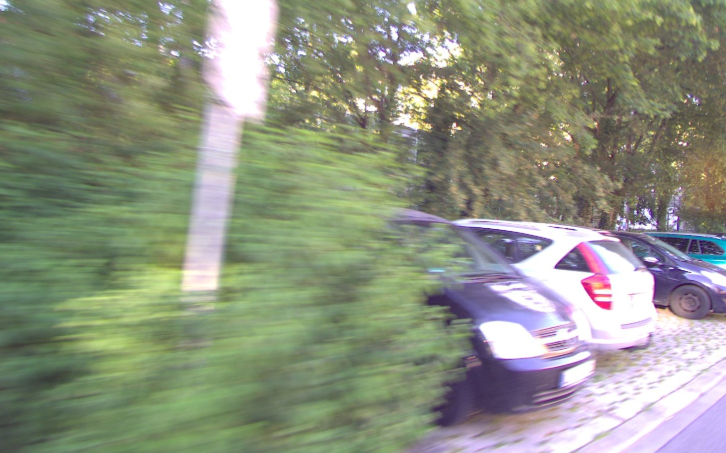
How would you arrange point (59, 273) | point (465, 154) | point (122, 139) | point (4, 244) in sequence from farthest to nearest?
point (465, 154)
point (122, 139)
point (4, 244)
point (59, 273)

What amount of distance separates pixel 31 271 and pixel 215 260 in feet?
3.81

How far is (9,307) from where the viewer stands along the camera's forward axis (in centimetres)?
238

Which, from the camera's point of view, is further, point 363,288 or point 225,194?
point 363,288

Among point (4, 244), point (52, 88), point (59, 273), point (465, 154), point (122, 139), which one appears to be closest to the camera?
point (59, 273)

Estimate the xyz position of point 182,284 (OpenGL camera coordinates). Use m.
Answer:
(-1.03, -0.32, -2.83)

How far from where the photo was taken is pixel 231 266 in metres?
2.39

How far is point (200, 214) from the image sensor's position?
2466 mm

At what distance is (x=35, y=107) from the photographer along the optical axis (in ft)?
12.3

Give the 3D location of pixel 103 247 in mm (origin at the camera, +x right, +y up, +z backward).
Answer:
(-1512, -119, -2887)

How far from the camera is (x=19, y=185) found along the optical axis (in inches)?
139

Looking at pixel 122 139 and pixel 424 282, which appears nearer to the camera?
pixel 424 282

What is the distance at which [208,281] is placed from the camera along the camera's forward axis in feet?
7.83

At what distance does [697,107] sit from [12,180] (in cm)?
1706

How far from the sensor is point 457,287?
3647 millimetres

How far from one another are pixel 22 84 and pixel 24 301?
6.48ft

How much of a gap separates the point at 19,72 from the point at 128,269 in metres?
2.04

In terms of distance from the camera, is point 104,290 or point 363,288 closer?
point 104,290

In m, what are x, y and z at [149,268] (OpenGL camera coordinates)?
(-1.14, -0.22, -2.65)

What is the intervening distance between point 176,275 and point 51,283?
2.71ft

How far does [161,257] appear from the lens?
8.73ft

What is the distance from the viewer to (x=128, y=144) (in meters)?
4.84

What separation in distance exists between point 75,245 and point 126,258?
44 centimetres
